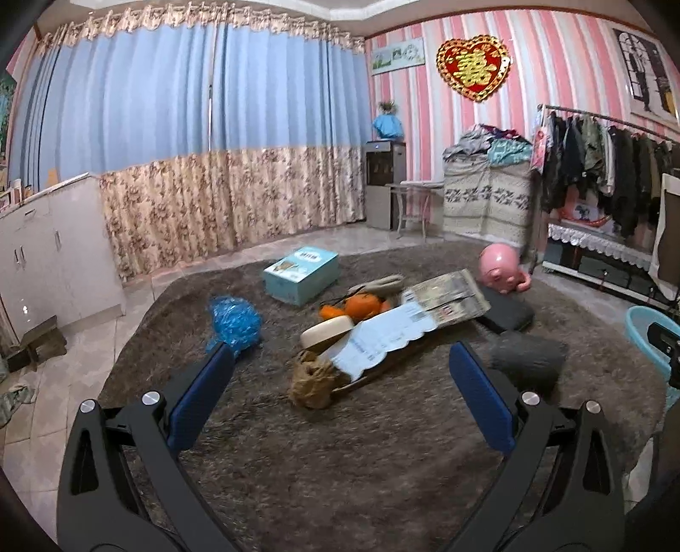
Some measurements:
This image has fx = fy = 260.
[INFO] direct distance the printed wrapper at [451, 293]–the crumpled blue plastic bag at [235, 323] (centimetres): 27
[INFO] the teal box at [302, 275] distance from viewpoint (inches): 15
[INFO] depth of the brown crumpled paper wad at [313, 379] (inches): 8
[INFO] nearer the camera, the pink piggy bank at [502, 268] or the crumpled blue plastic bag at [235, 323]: crumpled blue plastic bag
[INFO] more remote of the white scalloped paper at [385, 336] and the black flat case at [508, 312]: black flat case
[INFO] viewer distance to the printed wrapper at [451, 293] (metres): 0.33
